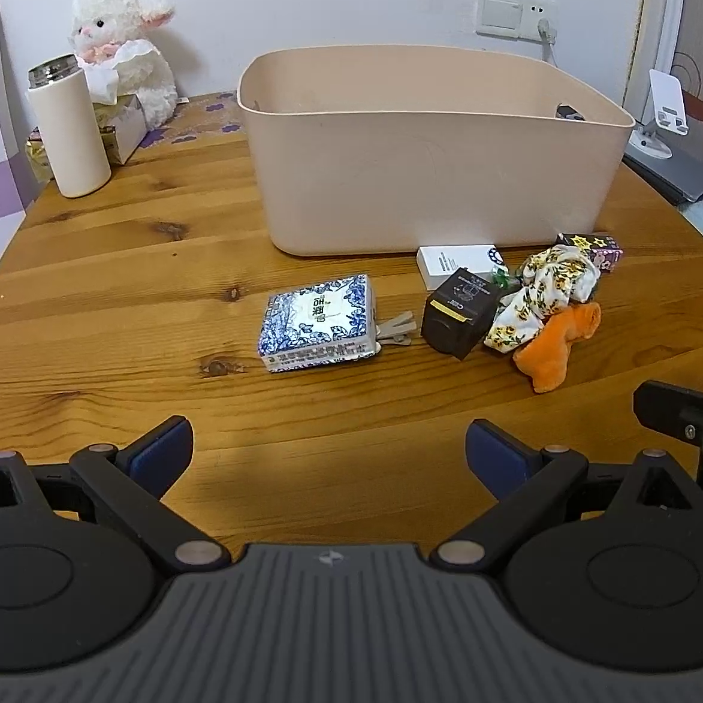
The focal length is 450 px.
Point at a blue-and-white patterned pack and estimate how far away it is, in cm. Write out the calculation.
Position in the image: (322, 322)
Endpoints: (260, 335), (373, 313)
Span in the image = sqrt((373 - 260)**2 + (335 - 313)**2) = 115 px
True span ~ 6.5 cm
Distance = focal length * true span / span in the image = 450 * 6.5 / 115 = 25.4 cm
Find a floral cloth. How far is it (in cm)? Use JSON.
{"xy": [561, 274], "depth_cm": 22.8}
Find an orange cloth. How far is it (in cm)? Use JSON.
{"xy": [545, 358], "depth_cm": 22.9}
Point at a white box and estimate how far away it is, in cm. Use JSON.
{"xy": [438, 263], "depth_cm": 30.0}
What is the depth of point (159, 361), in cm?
26.7
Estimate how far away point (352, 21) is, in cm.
60.1
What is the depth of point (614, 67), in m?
0.69
